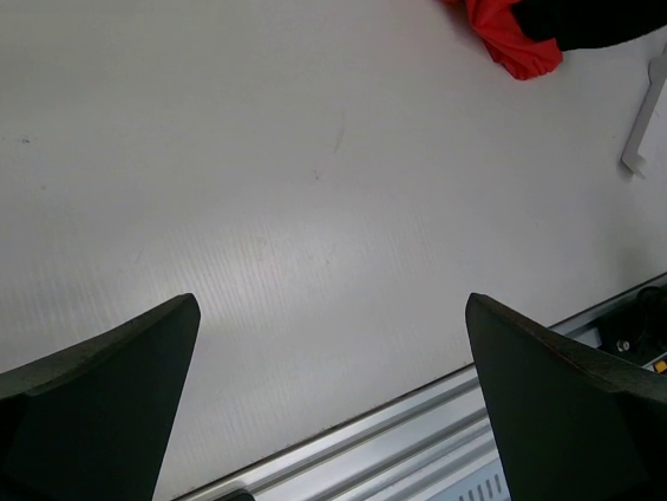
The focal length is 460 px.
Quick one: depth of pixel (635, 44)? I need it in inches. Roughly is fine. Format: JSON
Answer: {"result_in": 24}
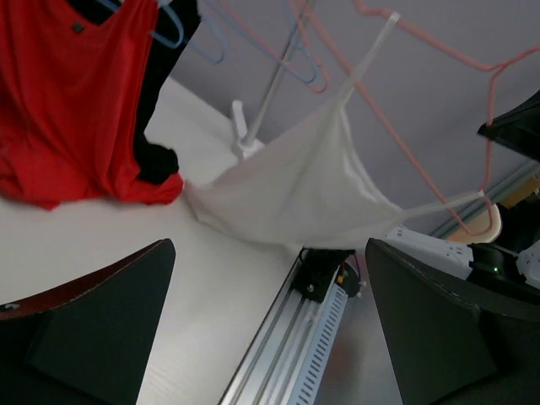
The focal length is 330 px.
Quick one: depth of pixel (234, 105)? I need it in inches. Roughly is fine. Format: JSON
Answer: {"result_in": 36}
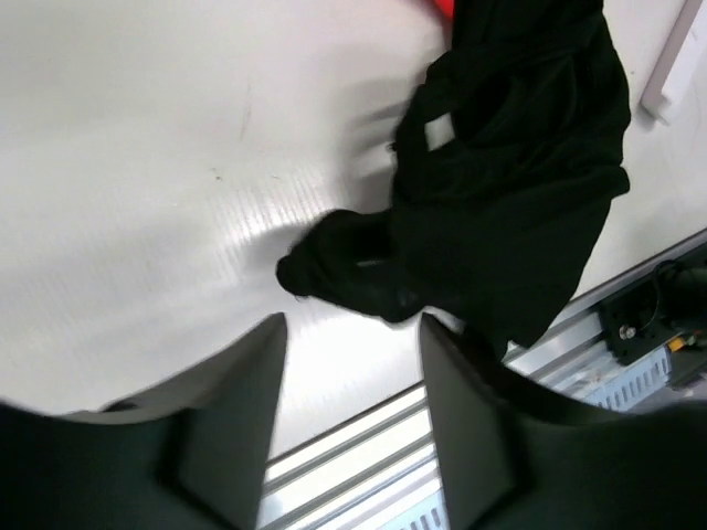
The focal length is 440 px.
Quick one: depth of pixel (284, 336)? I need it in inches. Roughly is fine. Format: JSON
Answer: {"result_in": 6}
